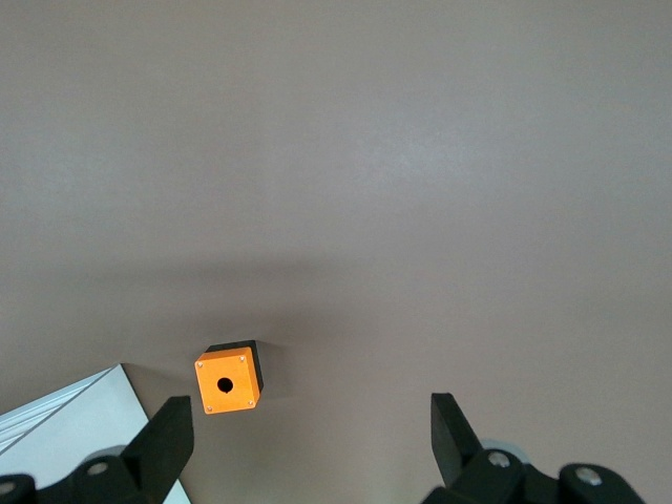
- Compute the depth of the spot at (x=117, y=285) in camera coordinates. Measure in centimetres. Digits only.
= 60.0
- What's the camera's distance to the spot at (x=639, y=441), in centimetres? Digits only.
= 62.0
- Say the depth of the spot at (x=179, y=369). Measure in centimetres. Digits only.
= 61.5
